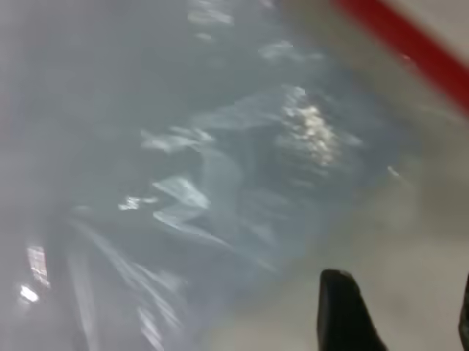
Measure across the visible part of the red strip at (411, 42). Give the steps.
Physical span ≈ 1.0 cm
Endpoints: (402, 54), (421, 31)
Span in pixels = √((421 - 402)² + (54 - 31)²) = 30 px
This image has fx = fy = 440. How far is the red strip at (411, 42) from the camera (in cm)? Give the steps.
Distance from the camera = focal length · physical span / span in pixels = 440 · 1.0 / 30 = 14.7 cm
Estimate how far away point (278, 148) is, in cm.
16.8
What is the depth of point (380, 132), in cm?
16.4
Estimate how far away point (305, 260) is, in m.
0.174
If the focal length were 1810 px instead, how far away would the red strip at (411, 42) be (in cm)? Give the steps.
Distance from the camera = focal length · physical span / span in pixels = 1810 · 1.0 / 30 = 60.3 cm
